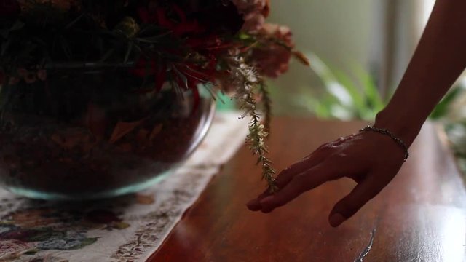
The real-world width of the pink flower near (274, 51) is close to 68 mm.
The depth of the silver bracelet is 947 mm.
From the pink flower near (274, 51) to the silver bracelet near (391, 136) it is 309 mm.
